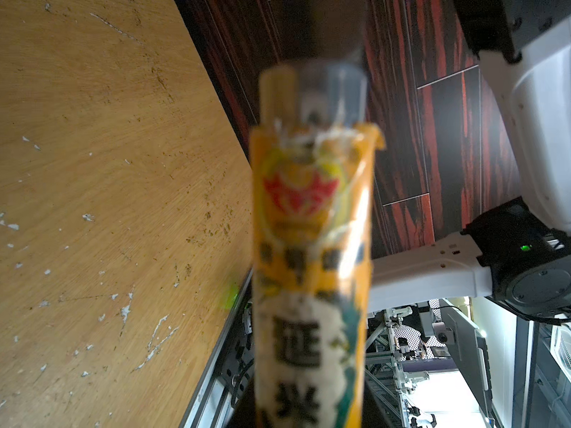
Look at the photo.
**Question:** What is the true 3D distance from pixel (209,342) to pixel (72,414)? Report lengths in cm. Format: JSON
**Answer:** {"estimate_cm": 14.6}

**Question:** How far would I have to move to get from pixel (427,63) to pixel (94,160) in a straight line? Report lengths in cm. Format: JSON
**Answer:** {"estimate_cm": 53.5}

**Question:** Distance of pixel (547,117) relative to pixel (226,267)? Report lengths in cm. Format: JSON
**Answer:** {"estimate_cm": 39.4}

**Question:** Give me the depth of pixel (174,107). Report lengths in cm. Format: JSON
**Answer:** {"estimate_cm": 36.8}

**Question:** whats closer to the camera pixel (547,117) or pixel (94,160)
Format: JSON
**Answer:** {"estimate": "pixel (547,117)"}

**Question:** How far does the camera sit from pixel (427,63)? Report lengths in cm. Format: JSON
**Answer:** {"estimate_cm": 43.5}

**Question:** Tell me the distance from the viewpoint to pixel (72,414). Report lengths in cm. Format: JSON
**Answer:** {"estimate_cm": 18.7}

